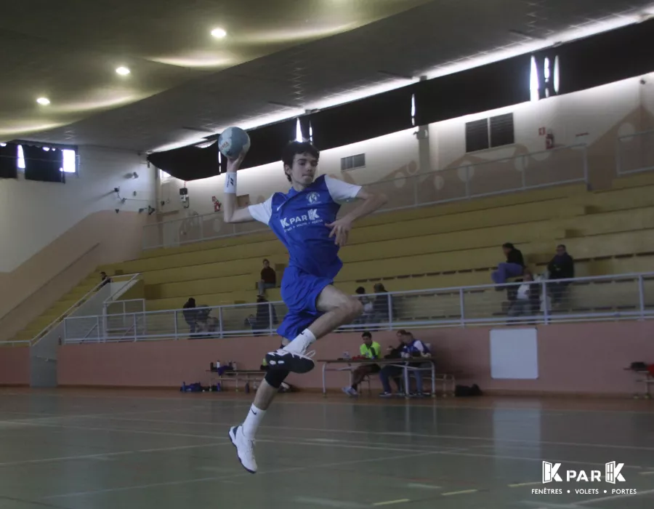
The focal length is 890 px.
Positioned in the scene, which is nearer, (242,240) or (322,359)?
(322,359)

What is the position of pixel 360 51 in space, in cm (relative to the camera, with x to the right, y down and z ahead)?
(78, -479, 2097)

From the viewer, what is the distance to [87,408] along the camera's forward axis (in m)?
14.8

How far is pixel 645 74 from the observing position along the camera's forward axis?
797 inches

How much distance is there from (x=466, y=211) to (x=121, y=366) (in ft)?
33.2

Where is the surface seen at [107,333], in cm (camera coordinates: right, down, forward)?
(-606, 218, 2448)

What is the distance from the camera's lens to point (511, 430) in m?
8.78

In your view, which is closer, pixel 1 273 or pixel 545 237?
pixel 545 237

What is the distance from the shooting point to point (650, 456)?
20.7ft

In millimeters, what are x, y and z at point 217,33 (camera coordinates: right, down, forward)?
(-2050, -4148, 16609)

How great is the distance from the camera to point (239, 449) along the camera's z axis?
229 inches

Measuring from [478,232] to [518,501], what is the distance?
15.7m

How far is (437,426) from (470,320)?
6.85 meters

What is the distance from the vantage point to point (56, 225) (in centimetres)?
3073

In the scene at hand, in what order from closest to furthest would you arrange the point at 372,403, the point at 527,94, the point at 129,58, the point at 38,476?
the point at 38,476 → the point at 372,403 → the point at 129,58 → the point at 527,94

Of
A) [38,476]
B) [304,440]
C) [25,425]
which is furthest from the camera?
[25,425]

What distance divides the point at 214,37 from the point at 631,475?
43.7 ft

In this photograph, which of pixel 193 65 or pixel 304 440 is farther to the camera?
pixel 193 65

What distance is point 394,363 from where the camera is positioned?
15.8m

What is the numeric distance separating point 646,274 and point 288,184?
14781 millimetres

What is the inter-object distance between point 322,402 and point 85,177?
771 inches

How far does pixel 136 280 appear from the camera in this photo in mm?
27656

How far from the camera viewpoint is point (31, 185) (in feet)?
99.0
